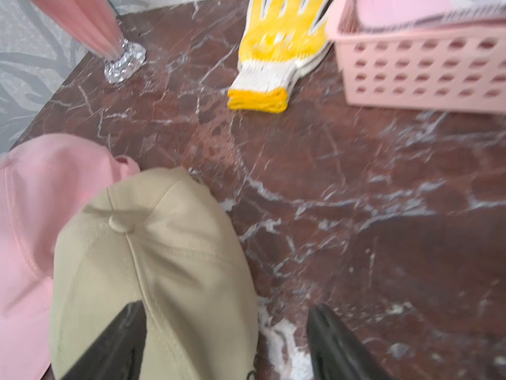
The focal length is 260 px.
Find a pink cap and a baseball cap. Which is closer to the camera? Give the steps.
Pink cap: pixel (28, 193), depth ≈ 24.9 cm
Baseball cap: pixel (148, 245), depth ≈ 16.9 cm
Compare the depths: 16.9 < 24.9
Closer: baseball cap
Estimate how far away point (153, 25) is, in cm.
56.7
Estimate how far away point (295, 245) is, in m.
0.226
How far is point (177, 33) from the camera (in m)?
0.506
